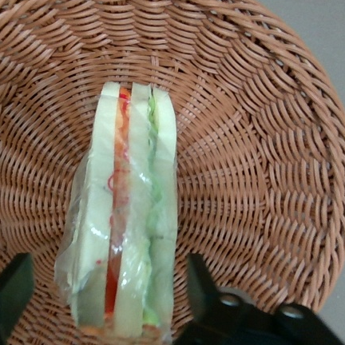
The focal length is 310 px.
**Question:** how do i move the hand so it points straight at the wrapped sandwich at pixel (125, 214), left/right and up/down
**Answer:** Roughly 0.8 centimetres to the right and 3.1 centimetres up.

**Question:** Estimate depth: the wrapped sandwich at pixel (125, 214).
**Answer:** The camera is 14.5 centimetres from the wrapped sandwich at pixel (125, 214).

